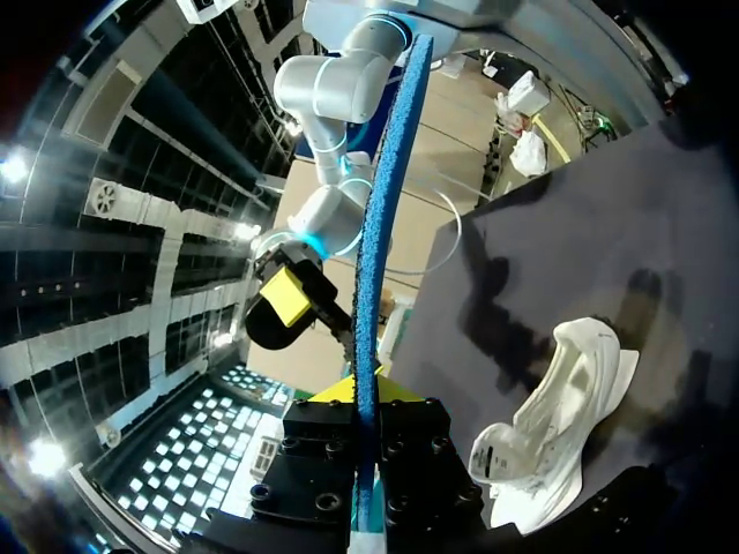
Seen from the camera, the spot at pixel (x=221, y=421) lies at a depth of 511.8 centimeters.
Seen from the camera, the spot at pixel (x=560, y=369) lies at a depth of 17.9 centimeters.
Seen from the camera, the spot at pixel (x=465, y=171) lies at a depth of 219.1 centimeters.
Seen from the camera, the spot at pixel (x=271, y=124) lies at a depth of 575.3 centimeters.
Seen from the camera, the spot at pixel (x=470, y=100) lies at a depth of 203.2 centimeters.
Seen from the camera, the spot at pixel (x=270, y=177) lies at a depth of 652.9 centimeters.
